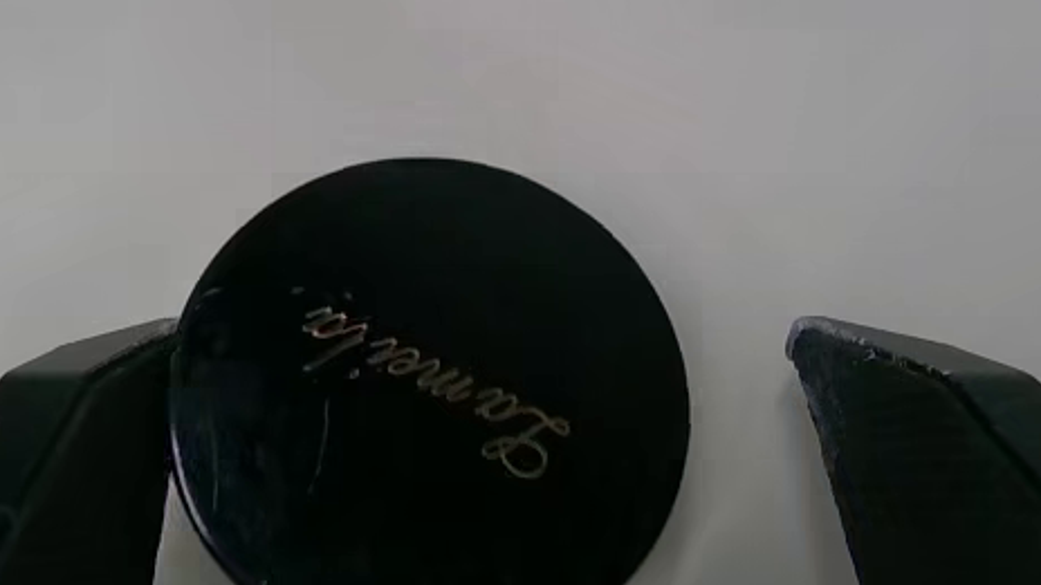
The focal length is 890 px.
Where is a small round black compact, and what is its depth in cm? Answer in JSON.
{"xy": [431, 393], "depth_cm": 8.5}
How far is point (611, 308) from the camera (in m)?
0.089
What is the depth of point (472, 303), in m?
0.088
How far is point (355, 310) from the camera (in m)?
0.088
